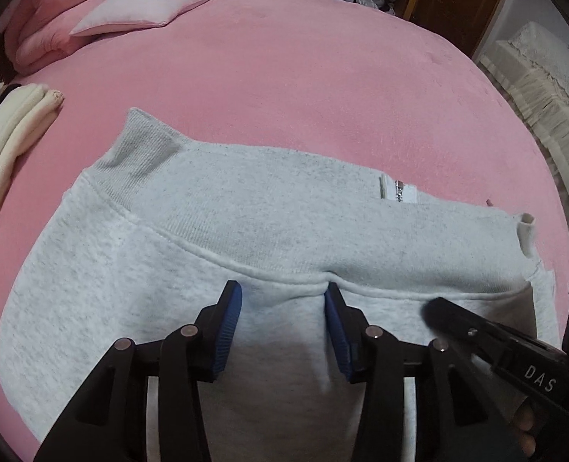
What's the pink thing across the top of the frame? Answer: It's a pink fabric surface that looks like bedding.
Estimate how far from the lens pixel column 373, row 227 is. In cm, please. Answer: 15.1 cm
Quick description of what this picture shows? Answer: Black gripper fingers reach onto a folded light grey fleece garment lying on a pink fabric surface, with a cream folded item at the left edge.
How long would a straight line from pixel column 134, row 257 to the light heather-grey fleece sweatshirt seen at column 250, row 196 be? In cm, please. Answer: 9.1 cm
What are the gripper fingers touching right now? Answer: The fingertips are touching a light grey piece of fabric.
For this image, is the camera closer to pixel column 227, row 239 or not, when compared with pixel column 213, row 341? Answer: No
